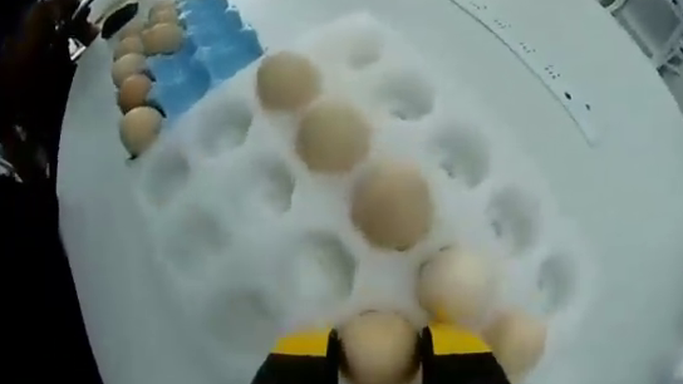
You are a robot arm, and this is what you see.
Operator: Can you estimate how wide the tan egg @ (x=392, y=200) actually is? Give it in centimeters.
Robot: 4.0 centimeters wide.
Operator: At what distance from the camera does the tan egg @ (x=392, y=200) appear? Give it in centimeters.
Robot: 12.2 centimeters from the camera.
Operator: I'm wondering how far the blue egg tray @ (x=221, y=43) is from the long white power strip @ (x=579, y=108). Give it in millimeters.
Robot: 366 millimeters
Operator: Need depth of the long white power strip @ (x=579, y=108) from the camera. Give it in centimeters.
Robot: 21.8 centimeters or so.
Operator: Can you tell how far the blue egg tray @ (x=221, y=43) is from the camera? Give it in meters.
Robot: I'd estimate 0.170 meters.
